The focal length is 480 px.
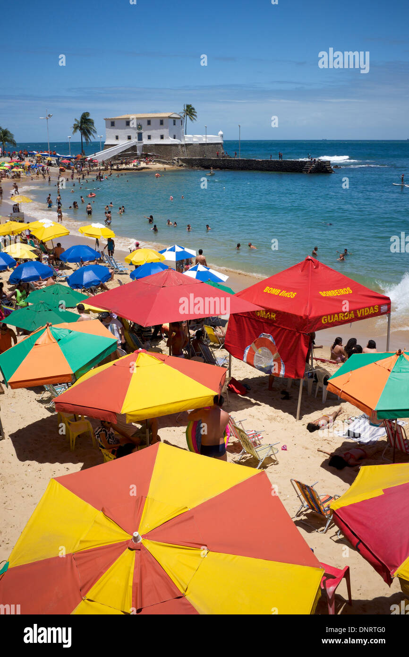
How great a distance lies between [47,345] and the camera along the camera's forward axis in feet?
22.4

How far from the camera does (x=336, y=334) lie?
13.7 meters

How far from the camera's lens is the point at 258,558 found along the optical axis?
10.1 feet

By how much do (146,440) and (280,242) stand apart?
23.2 m

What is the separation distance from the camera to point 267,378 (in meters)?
9.81

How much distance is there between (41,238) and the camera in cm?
1662

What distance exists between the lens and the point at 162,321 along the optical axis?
7.61 metres

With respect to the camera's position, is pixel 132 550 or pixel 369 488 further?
pixel 369 488

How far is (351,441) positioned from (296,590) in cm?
470

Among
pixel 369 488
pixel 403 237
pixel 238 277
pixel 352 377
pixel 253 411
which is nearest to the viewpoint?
pixel 369 488

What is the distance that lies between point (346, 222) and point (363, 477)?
111 feet

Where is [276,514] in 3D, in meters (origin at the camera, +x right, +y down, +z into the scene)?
(0.52, 1.35, 3.48)

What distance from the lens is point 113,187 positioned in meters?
57.1

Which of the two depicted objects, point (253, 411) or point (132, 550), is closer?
point (132, 550)

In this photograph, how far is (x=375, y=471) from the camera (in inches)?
171

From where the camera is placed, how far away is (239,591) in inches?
112

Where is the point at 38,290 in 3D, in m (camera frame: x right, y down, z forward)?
(-3.70, -0.84, 10.69)

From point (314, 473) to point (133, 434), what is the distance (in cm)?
253

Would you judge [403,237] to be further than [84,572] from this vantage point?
Yes

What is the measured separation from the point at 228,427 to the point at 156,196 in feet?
148

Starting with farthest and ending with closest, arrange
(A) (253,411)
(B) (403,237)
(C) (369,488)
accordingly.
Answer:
(B) (403,237), (A) (253,411), (C) (369,488)

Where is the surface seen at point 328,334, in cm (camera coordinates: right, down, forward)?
(355, 18, 1362)
